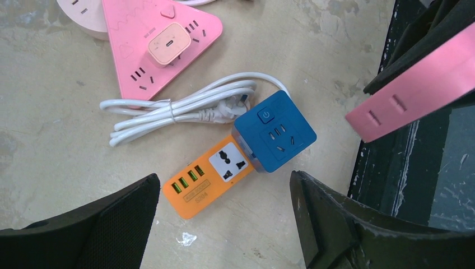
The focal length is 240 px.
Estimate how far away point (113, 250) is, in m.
0.09
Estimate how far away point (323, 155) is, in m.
0.32
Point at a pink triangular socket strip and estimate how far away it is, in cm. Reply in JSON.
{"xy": [437, 80], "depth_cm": 7.6}
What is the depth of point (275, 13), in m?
0.33
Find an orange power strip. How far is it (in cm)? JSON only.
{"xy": [220, 168], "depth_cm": 27.1}
